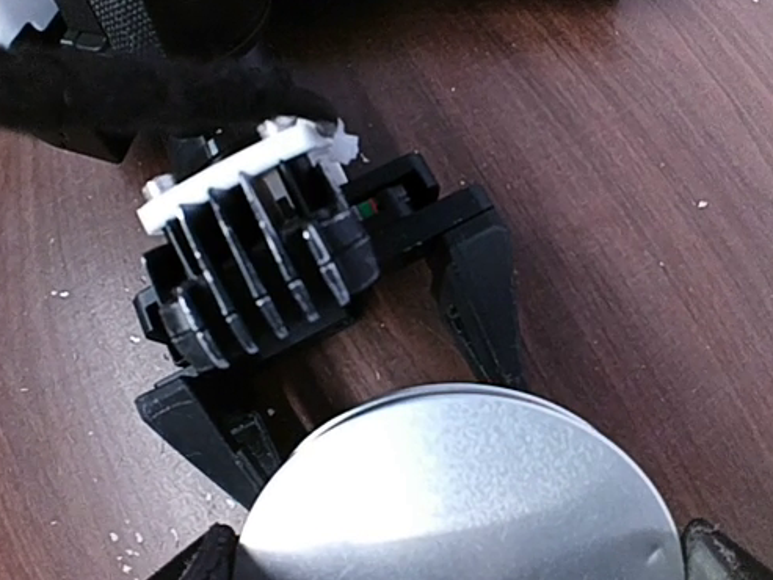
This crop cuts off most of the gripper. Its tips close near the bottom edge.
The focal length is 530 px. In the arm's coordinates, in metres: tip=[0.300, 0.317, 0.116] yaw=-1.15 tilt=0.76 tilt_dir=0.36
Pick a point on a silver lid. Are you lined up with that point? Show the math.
Silver lid: pixel (446, 521)
Going straight down, the gripper lands at: (460, 560)
Offset right in the picture ~ -0.003 m
Offset up in the picture ~ 0.010 m
Picture right, in the arm's axes = (cos(yaw), sin(yaw)) = (cos(-1.15), sin(-1.15)) = (0.408, -0.913)
Picture up, in the arm's axes = (-sin(yaw), cos(yaw)) = (0.913, 0.408)
Move = offset right * picture right + offset up * picture up = -0.003 * (0.408, -0.913) + 0.010 * (0.913, 0.408) = (0.008, 0.007) m
Goal = tip + move = (0.300, 0.317) + (0.008, 0.007) = (0.308, 0.324) m
Distance to move = sqrt(0.008**2 + 0.007**2) = 0.011 m
Lined up (within 0.02 m)? 0.011 < 0.02, so yes
